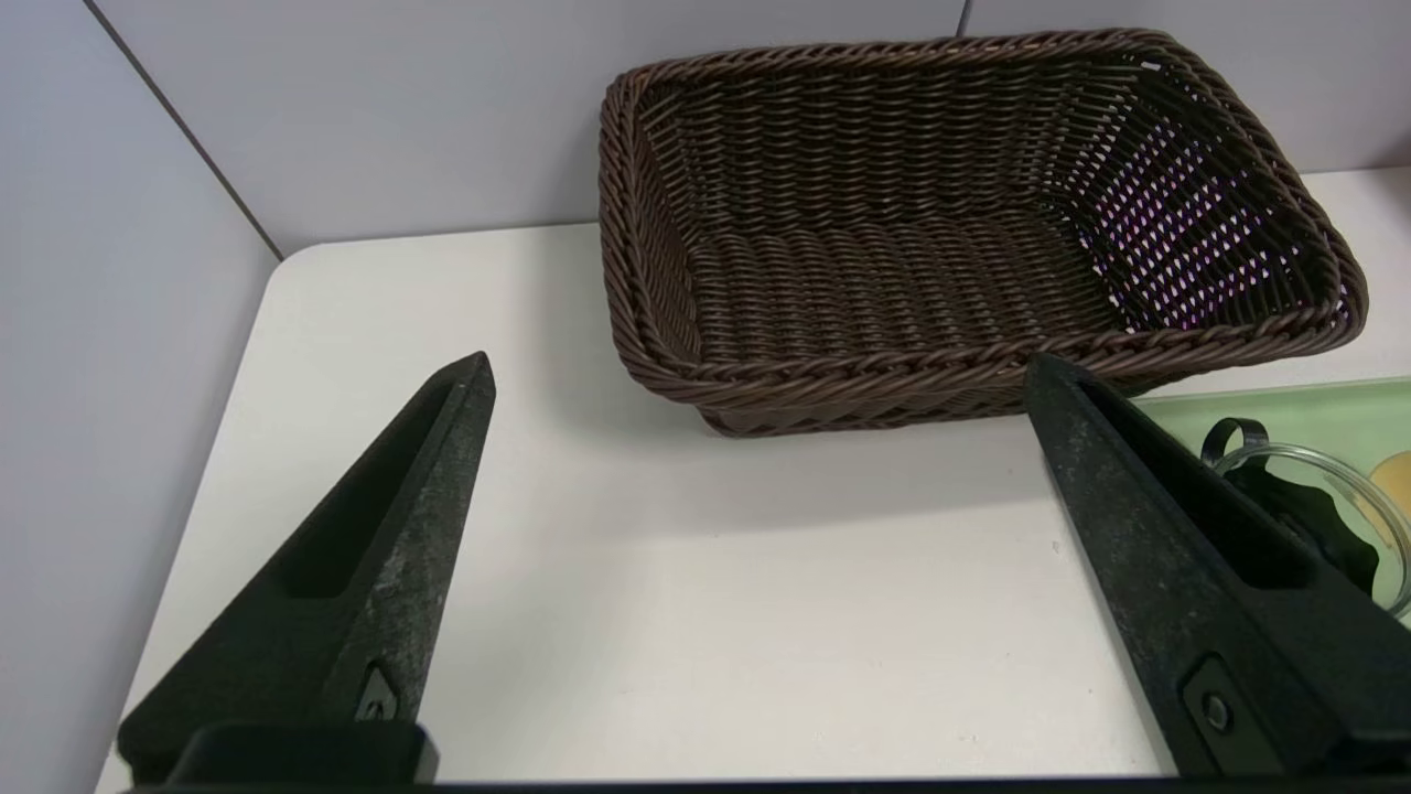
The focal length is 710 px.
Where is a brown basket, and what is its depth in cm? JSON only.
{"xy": [904, 213], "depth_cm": 41.9}
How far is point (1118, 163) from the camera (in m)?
0.380
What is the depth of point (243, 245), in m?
0.414
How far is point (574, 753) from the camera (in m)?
0.282
